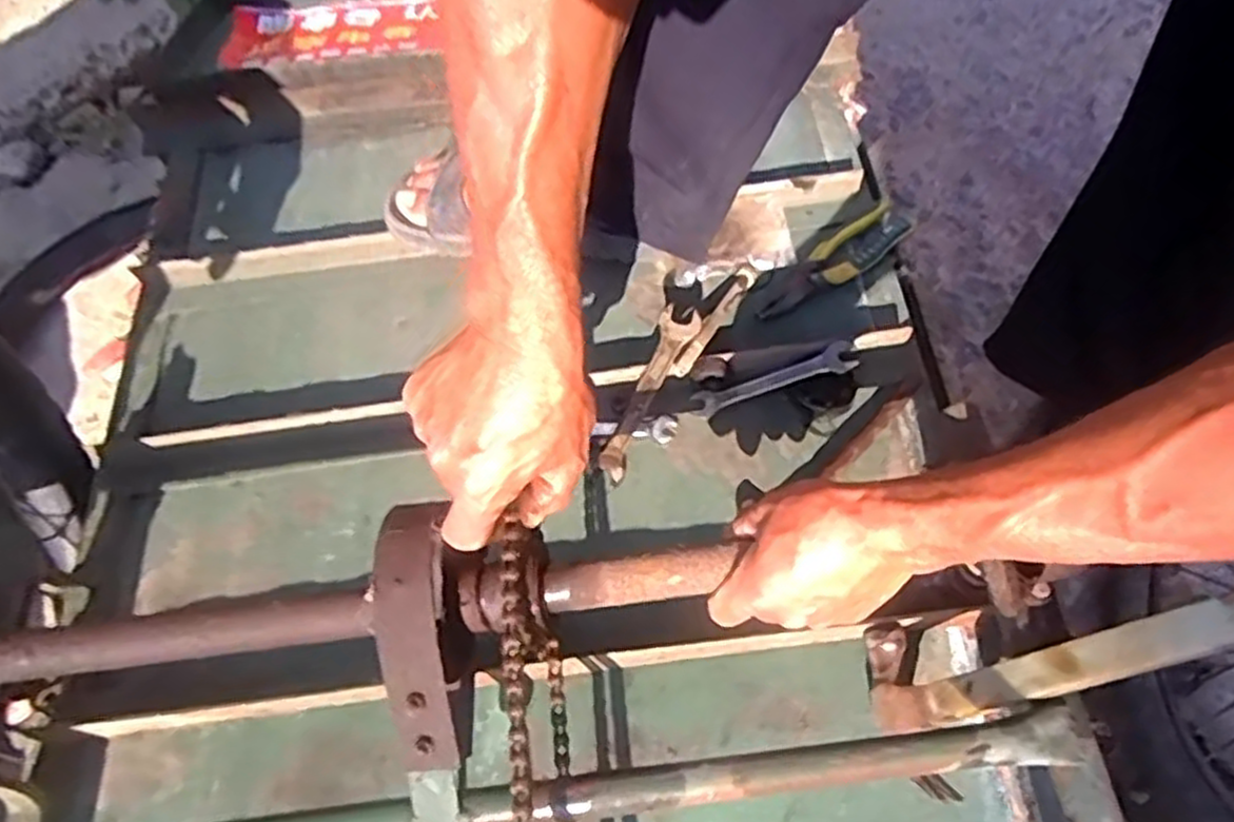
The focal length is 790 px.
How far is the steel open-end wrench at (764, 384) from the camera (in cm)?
70.1
